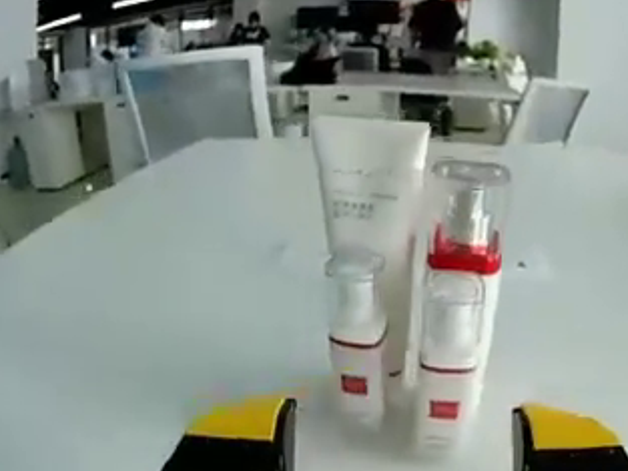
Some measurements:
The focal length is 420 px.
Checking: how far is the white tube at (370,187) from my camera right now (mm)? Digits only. 208
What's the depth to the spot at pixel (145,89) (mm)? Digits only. 1083
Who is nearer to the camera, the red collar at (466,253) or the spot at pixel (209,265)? red collar at (466,253)
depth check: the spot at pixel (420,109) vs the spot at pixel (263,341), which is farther spot at pixel (420,109)
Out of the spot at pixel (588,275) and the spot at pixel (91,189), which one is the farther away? spot at pixel (91,189)
